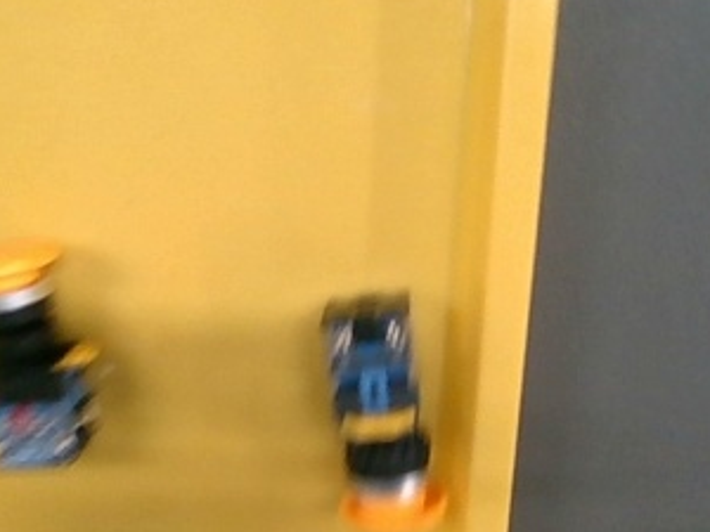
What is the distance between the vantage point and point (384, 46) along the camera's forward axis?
318 millimetres

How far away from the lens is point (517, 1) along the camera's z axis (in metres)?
0.289

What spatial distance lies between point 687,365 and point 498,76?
0.128 meters

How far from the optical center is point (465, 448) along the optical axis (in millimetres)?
322

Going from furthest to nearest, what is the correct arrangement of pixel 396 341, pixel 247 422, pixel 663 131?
1. pixel 247 422
2. pixel 663 131
3. pixel 396 341

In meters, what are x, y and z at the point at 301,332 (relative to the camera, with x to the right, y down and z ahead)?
(-0.020, 0.025, 0.339)

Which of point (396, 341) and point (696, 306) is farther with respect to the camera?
point (696, 306)

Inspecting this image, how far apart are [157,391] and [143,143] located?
0.093m

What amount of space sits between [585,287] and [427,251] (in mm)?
58

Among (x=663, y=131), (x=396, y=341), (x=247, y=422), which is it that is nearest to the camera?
(x=396, y=341)

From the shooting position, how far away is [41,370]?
0.313 metres

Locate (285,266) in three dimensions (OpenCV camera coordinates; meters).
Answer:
(-0.026, 0.001, 0.334)

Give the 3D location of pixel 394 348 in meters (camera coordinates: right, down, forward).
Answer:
(0.012, 0.028, 0.301)

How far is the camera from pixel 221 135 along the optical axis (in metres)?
0.325

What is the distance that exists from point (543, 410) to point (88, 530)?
0.186 m

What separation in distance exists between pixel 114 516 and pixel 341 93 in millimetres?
187

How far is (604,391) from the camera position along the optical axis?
1.115 feet

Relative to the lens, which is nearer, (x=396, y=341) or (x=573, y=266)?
(x=396, y=341)

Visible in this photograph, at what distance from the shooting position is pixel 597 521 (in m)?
0.350

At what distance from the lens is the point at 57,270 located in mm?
336

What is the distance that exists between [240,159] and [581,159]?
118mm

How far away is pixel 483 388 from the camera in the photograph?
1.031ft
